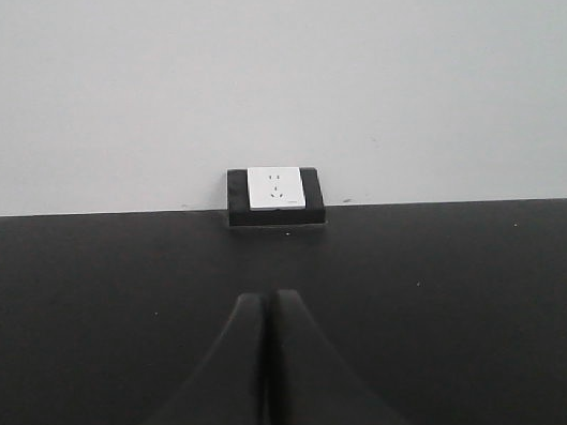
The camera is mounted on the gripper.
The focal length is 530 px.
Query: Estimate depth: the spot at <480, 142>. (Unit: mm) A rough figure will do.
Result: 901 mm.
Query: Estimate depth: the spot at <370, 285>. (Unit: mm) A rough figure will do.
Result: 614 mm.
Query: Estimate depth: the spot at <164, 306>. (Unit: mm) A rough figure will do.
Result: 562 mm.
